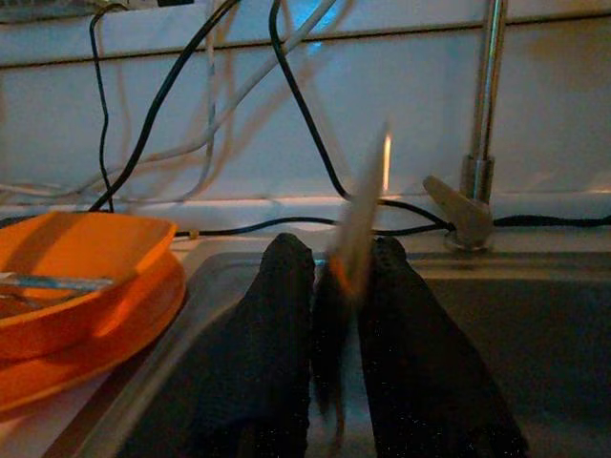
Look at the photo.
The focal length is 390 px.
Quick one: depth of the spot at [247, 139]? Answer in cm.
37.8 centimetres

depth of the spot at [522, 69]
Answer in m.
0.322 metres

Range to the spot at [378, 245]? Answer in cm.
8.4 centimetres

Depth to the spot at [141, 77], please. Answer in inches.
14.2 inches

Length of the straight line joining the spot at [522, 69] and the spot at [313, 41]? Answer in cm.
17.9 centimetres

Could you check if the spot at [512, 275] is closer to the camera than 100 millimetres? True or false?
false

